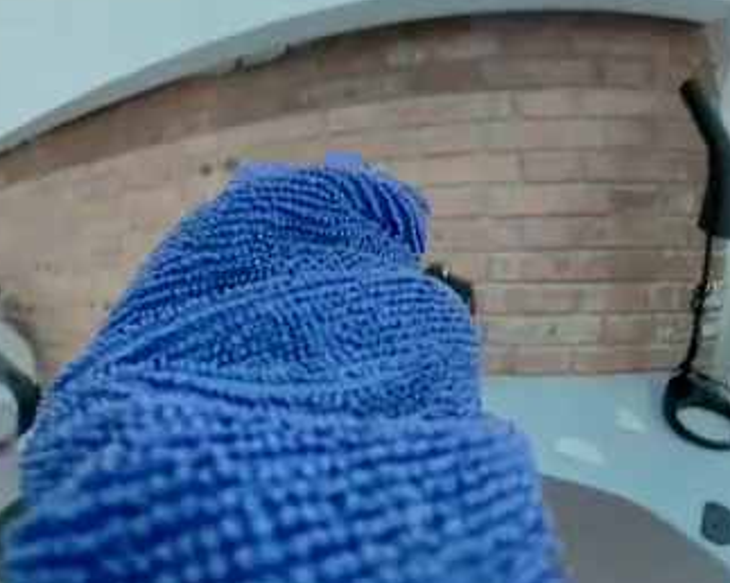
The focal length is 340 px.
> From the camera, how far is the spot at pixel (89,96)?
56 centimeters.
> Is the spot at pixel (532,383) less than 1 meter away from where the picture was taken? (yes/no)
Yes.
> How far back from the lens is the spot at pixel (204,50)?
52 centimeters.
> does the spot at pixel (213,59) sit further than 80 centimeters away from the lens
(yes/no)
No.
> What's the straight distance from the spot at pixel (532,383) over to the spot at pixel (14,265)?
170 centimeters.
